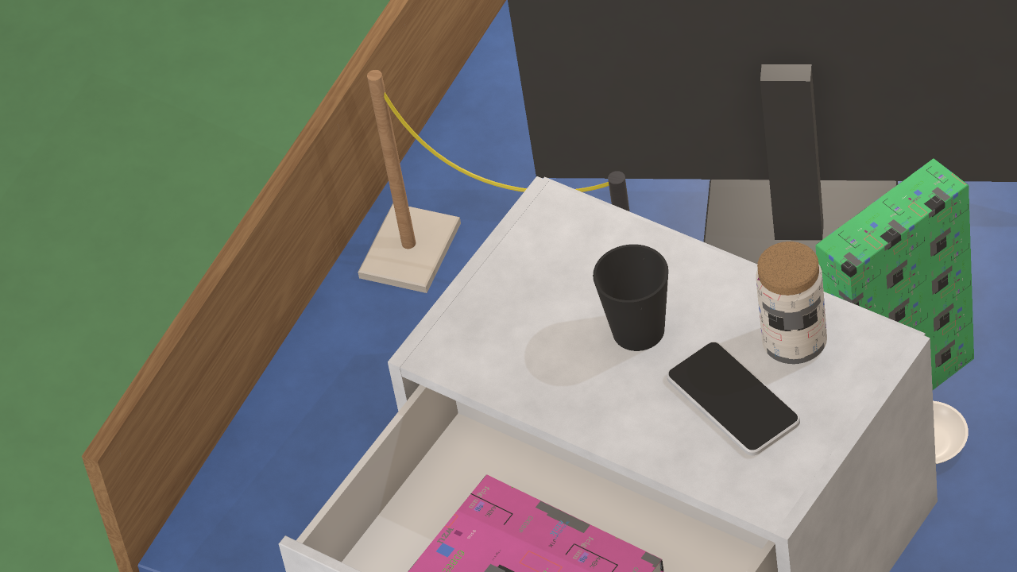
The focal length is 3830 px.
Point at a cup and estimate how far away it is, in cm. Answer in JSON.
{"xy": [633, 295], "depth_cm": 400.3}
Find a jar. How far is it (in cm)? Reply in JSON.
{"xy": [791, 303], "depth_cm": 387.1}
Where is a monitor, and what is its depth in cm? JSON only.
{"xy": [770, 101], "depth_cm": 424.0}
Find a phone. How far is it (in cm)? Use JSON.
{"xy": [733, 398], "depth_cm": 392.4}
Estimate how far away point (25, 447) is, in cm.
515.3
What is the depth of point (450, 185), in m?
4.54
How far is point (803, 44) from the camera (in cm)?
420.1
